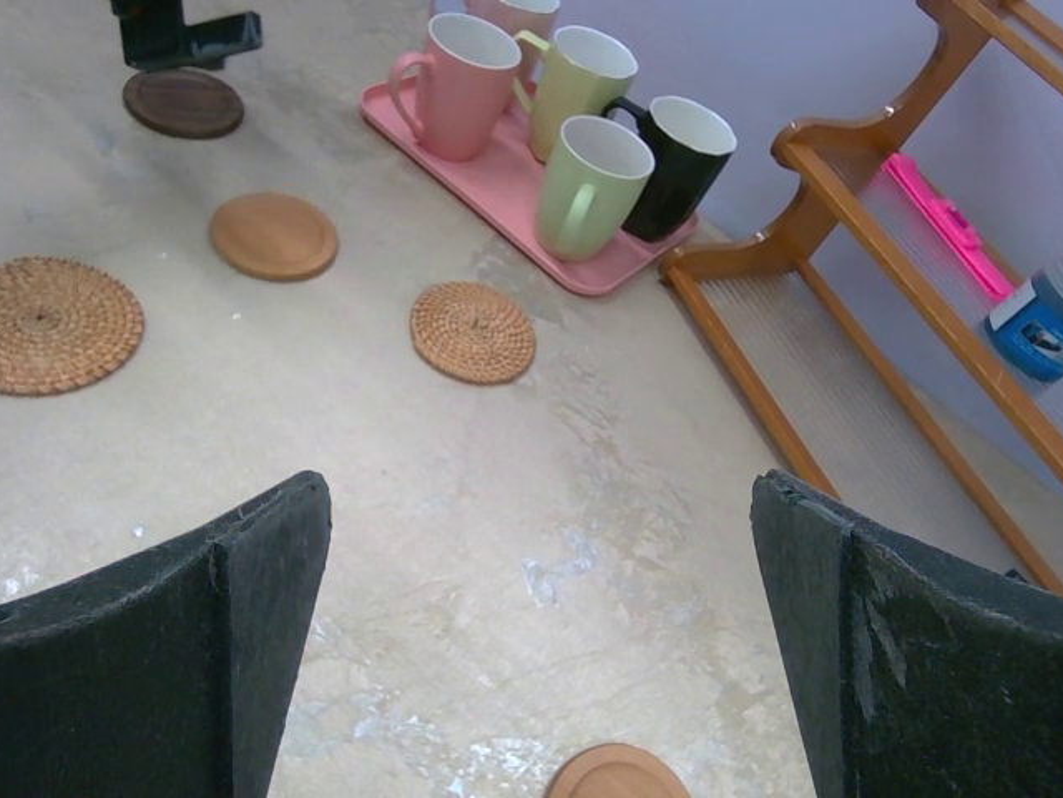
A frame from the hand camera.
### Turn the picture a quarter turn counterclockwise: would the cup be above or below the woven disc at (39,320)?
above

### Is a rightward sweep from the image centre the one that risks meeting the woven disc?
no

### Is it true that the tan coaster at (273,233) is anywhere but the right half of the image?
yes

